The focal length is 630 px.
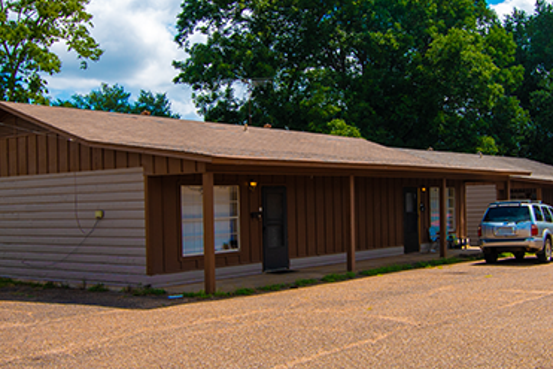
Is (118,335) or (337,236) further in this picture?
(337,236)

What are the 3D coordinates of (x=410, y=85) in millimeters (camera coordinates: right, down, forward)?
(8483, -6209, 39345)

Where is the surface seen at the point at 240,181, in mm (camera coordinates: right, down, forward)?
(-860, -70, 15497)

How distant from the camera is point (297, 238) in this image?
55.8 feet

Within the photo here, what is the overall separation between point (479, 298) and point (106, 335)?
20.7ft

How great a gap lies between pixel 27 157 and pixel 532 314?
11894 millimetres

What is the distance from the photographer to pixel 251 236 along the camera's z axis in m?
15.7

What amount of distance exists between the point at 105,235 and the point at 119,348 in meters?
6.22

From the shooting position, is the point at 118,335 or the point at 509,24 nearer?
the point at 118,335

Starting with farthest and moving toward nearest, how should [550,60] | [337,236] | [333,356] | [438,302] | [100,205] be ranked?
[550,60]
[337,236]
[100,205]
[438,302]
[333,356]

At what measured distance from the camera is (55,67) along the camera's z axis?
29175 mm

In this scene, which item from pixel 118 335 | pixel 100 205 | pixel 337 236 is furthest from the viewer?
pixel 337 236

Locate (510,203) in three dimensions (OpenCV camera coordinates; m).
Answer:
(6.71, 0.55, 17.62)

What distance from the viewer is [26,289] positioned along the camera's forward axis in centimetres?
1454

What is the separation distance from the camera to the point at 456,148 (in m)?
39.0

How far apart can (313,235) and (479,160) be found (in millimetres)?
13488

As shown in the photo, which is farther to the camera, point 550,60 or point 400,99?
point 550,60

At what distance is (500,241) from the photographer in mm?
17207

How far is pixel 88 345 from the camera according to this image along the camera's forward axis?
8.08 metres

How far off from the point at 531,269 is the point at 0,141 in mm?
13727

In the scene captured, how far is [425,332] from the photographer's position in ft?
26.4

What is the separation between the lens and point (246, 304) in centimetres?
1118

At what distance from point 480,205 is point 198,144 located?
17151 mm
